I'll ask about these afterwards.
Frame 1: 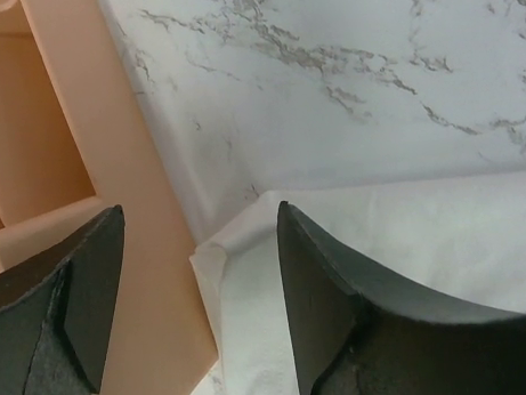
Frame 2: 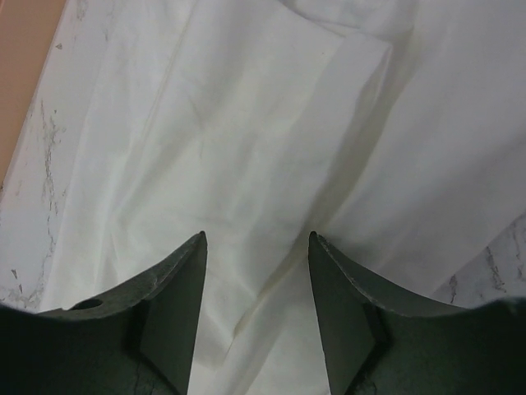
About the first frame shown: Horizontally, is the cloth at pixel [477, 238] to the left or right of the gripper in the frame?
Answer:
right
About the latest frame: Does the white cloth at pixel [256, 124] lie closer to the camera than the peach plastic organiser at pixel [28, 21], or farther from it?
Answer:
closer
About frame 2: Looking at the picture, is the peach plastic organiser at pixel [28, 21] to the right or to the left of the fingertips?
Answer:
left
